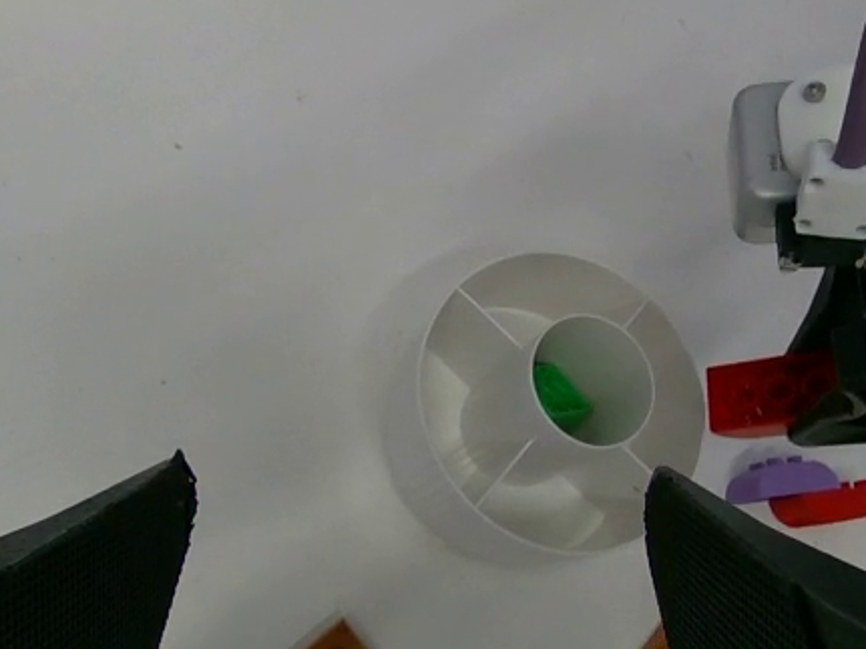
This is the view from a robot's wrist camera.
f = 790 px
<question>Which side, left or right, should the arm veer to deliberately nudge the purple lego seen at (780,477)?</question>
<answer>right</answer>
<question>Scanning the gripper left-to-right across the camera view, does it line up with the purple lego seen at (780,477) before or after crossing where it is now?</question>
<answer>after</answer>
